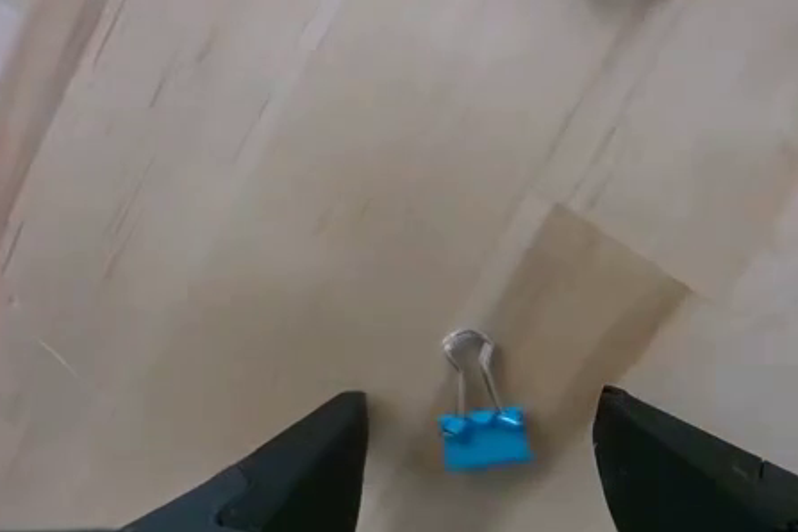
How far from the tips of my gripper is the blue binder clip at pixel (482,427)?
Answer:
0.1 in.
